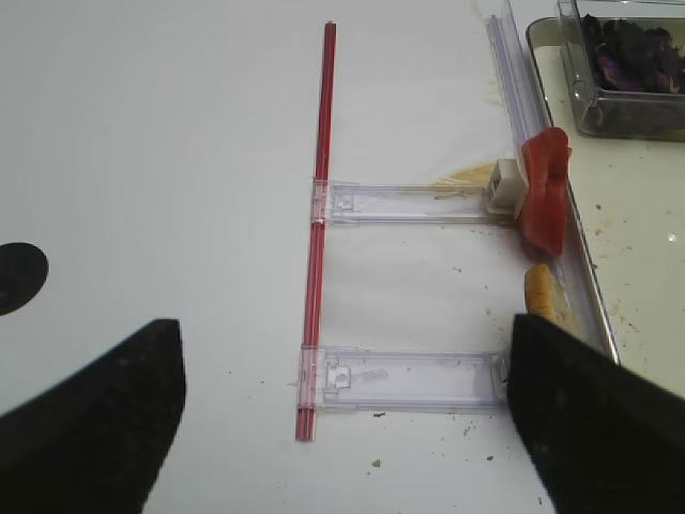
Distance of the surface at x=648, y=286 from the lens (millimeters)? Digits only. 364
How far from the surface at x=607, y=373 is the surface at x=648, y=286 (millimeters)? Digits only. 321
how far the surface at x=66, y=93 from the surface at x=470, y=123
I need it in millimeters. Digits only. 366
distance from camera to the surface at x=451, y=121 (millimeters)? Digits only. 457
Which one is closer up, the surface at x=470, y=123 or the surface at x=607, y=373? surface at x=607, y=373
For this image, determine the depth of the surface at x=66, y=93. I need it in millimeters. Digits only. 484
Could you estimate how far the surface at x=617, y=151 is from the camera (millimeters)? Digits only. 433
